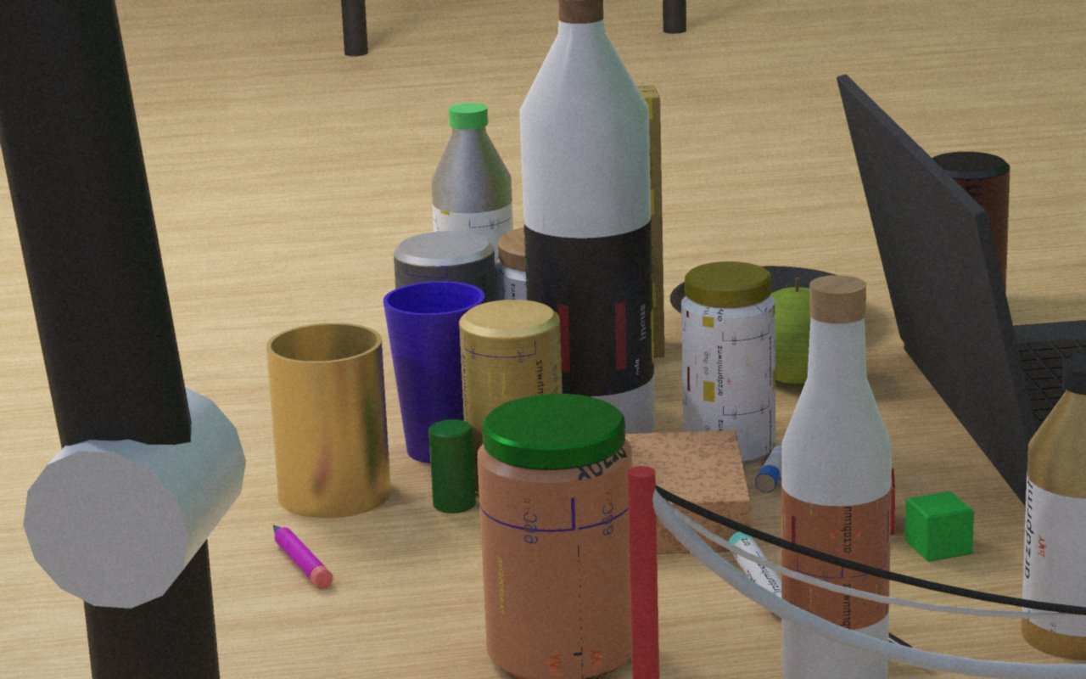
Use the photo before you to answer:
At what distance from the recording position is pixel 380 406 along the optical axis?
1587 mm

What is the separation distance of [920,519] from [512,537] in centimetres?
29.8

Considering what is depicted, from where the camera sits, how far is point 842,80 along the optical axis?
1755 mm

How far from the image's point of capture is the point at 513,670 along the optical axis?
1364 millimetres

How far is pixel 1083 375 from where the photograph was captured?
1.329 m

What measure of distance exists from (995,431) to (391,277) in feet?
2.096

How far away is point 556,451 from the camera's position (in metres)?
1.311

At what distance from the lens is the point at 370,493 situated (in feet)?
5.228

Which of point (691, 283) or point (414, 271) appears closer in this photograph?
point (691, 283)

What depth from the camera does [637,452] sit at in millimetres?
1583

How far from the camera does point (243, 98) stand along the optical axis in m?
2.641

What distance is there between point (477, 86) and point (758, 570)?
128.1cm

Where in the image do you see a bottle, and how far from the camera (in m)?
(836, 491), 1.298 m

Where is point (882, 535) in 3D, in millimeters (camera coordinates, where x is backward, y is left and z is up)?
(-1319, -186, -107)

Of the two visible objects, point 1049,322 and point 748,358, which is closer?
point 748,358

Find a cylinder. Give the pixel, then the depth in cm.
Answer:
(452, 466), 157.5 cm

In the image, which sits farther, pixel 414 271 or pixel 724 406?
pixel 414 271

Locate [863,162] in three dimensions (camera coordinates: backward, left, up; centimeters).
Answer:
(-176.6, -23.4, 12.9)

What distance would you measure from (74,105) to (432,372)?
547 millimetres
